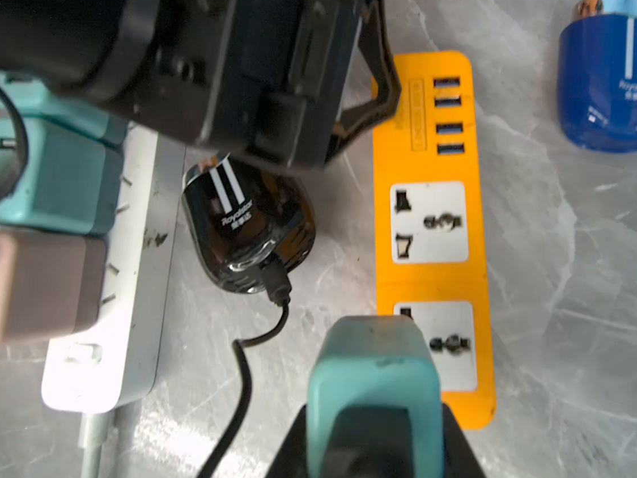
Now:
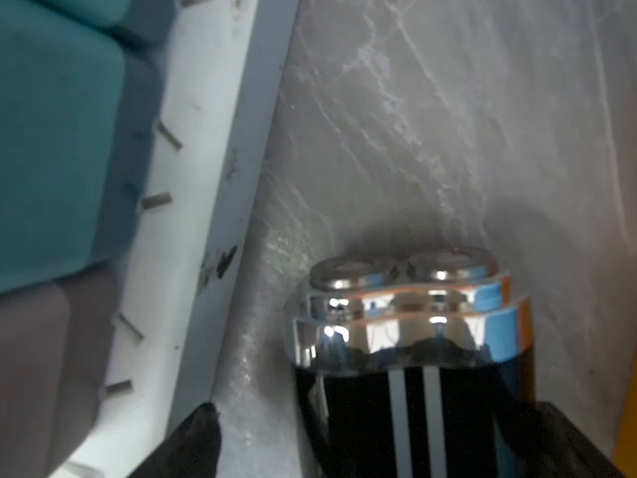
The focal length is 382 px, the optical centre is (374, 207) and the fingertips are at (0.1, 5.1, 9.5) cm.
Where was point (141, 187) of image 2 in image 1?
[116, 204]
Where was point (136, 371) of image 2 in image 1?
[116, 288]
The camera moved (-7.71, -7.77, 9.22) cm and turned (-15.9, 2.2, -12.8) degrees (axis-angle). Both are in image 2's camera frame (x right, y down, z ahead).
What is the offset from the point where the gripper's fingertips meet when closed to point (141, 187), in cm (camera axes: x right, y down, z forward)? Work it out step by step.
In image 1: (116, 204)
Lens distortion: small
Corrected for the turn = (116, 204) rotated by (15.9, -2.2, 12.8) degrees = (96, 28)
Shift in y = 28 - 187 = -159 px
Pixels from centre = 28 - 207 = -179 px
Depth = (focal length * move down - pixels from centre * move ahead) / shift = (382 * (-7.77) - (-179) * 9.22) / (-159) = (-2968.14 - (-1650.38)) / (-159) = -1317.76 / (-159) = 8.3 cm
Right of the camera = (x - centre x) * depth / focal length = (141 - 374) * 8.3 / 382 = -5.1 cm
Down from the camera = (y - centre y) * depth / focal length = (187 - 207) * 8.3 / 382 = -0.4 cm
Offset = (right, down, depth) - fingertips = (-5.1, -0.4, 8.3) - (0.1, 5.1, 9.5) = (-5.2, -5.5, -1.2) cm
If I closed now, would that point be between the fingertips? no
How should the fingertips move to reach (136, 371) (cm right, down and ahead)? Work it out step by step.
In image 1: (116, 288)
Lens distortion: small
Corrected for the turn = (116, 288) rotated by (15.9, -2.2, 12.8) degrees = (94, 120)
Shift in y = 120 - 371 = -251 px
Pixels from centre = 120 - 207 = -87 px
Depth = (focal length * move down - pixels from centre * move ahead) / shift = (382 * (-7.77) - (-87) * 9.22) / (-251) = (-2968.14 - (-802.14)) / (-251) = -2166 / (-251) = 8.6 cm
Right of the camera ~ -5.4 cm
Down from the camera ~ 3.5 cm
Offset = (right, down, depth) - fingertips = (-5.4, 3.5, 8.6) - (0.1, 5.1, 9.5) = (-5.5, -1.6, -0.9) cm
If I closed now, would that point be between the fingertips? no
